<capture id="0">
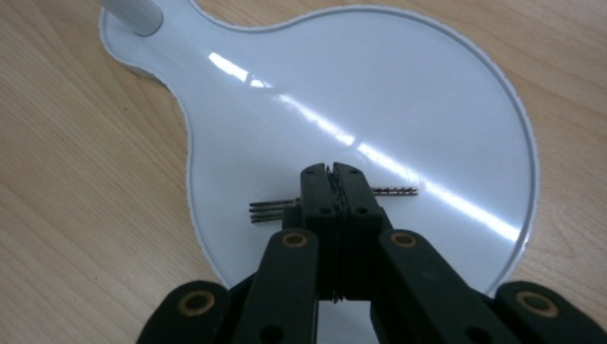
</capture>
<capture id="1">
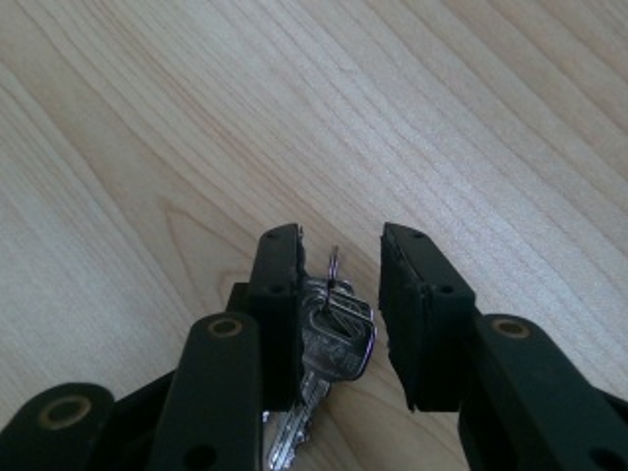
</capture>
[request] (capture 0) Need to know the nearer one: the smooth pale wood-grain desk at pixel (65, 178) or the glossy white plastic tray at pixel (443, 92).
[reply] The glossy white plastic tray
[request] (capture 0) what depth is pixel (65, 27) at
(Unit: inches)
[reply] 7.9 in
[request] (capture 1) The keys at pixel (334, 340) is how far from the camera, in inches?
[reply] 4.8 in
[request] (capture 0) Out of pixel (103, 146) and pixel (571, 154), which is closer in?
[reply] Pixel (571, 154)
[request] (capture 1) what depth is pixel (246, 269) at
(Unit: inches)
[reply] 5.4 in
